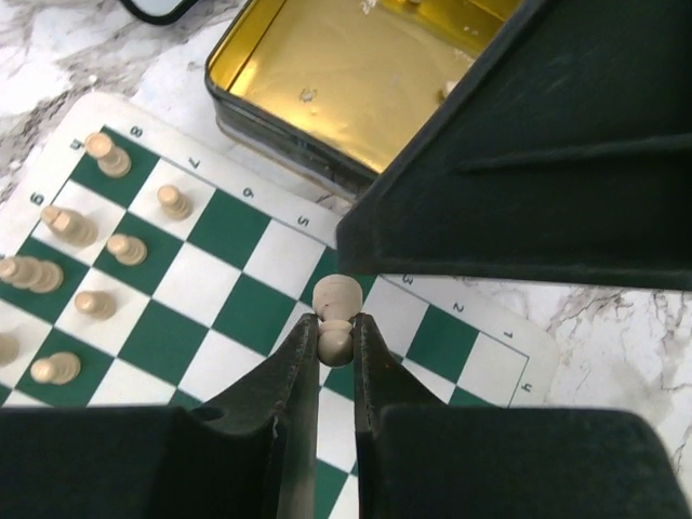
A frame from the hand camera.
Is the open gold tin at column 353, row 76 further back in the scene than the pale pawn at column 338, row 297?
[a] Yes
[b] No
a
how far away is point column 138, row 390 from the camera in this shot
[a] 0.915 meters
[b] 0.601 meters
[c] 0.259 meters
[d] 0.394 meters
c
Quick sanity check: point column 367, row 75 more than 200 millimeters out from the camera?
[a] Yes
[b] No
a
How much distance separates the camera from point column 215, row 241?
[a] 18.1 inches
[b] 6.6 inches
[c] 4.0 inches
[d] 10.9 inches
d
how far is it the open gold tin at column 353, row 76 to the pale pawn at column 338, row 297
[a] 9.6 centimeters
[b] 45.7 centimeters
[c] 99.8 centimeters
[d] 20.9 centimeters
d
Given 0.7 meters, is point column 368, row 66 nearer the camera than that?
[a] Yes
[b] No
a
